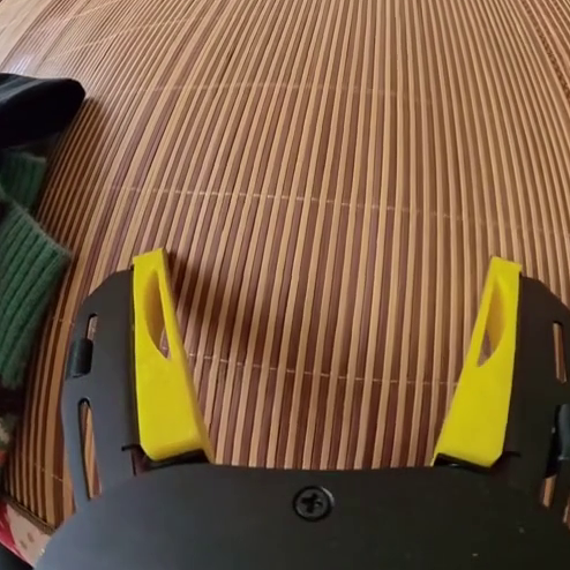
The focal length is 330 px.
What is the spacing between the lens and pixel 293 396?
0.552ft

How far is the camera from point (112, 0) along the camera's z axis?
0.296 m

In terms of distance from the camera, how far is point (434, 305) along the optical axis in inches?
6.57

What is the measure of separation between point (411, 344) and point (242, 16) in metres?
0.315

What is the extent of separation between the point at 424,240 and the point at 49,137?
1.044 ft

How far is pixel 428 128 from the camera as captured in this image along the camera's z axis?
0.191m

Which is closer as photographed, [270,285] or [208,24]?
[270,285]

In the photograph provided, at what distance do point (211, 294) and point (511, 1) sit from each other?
1.427 feet

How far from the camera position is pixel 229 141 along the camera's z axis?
0.683 feet

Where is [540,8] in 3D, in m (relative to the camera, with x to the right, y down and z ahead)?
(0.290, -0.317, 0.209)

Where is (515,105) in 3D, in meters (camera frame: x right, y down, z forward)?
(0.178, -0.138, 0.187)

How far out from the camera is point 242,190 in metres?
0.197

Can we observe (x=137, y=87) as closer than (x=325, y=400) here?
No

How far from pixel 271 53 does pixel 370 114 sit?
0.104m

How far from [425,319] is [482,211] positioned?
0.260ft

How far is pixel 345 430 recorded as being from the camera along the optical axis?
160 millimetres

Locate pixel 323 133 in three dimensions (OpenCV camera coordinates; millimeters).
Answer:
(24, -100, 200)

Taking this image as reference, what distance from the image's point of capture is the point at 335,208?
0.615ft

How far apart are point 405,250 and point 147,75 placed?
260 millimetres

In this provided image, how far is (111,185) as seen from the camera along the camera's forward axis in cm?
21.3
